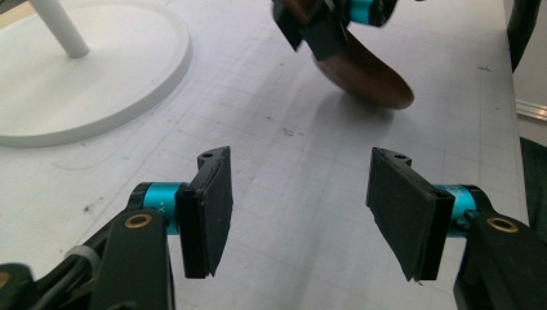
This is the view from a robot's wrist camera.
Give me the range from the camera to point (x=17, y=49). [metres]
Maybe 0.267m.
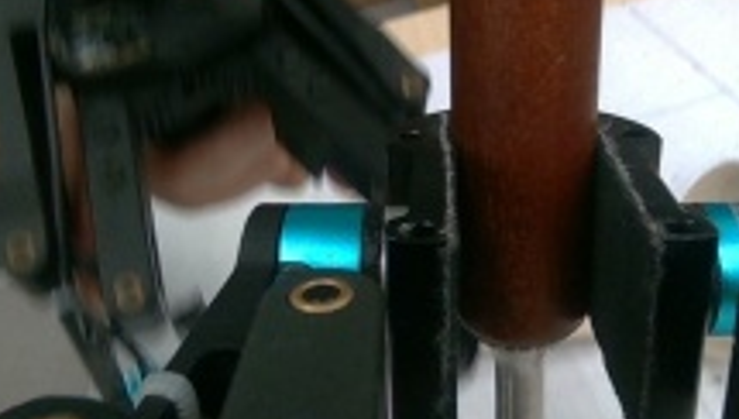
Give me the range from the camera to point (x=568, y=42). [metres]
Maybe 0.082m.
